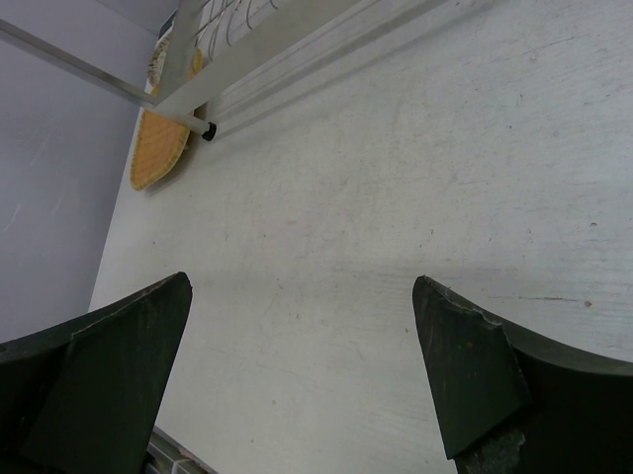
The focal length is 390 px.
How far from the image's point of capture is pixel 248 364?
0.320 meters

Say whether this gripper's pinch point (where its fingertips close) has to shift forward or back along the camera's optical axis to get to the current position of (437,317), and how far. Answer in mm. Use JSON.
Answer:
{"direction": "back", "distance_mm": 27}

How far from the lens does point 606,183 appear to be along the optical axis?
168 mm

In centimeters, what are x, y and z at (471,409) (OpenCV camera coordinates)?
(3.8, 4.2, 9.6)

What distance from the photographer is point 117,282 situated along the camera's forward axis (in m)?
0.619

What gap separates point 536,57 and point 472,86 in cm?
3.5

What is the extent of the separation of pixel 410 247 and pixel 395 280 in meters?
0.023

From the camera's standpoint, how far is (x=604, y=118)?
174mm

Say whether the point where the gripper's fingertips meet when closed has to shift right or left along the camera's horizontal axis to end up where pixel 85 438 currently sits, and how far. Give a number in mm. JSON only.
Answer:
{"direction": "left", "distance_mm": 44}

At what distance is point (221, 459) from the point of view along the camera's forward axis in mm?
317

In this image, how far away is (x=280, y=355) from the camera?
0.966 feet

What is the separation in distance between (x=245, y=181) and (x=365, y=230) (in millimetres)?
179

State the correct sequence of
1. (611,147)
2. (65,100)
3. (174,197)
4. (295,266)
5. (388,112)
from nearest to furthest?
(611,147) → (388,112) → (295,266) → (174,197) → (65,100)

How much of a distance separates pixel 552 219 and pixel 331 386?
16.2 cm

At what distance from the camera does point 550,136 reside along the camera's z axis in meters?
0.190

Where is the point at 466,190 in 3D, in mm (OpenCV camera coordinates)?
(84, -30, 216)

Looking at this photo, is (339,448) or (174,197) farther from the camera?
(174,197)

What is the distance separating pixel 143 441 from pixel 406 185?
0.648ft

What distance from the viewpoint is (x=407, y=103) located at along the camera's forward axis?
10.36 inches

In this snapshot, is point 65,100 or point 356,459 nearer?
point 356,459

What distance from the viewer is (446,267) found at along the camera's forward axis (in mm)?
214

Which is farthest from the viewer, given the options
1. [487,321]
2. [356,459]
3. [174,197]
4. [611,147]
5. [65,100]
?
[65,100]

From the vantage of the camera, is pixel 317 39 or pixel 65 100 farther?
pixel 65 100

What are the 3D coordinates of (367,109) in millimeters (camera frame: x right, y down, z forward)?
(38, -101, 291)

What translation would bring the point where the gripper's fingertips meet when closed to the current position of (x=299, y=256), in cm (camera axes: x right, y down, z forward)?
(-0.8, -0.6, 15.8)

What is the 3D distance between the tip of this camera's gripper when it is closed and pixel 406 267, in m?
0.103

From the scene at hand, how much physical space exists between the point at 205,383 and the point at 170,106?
29.1 cm
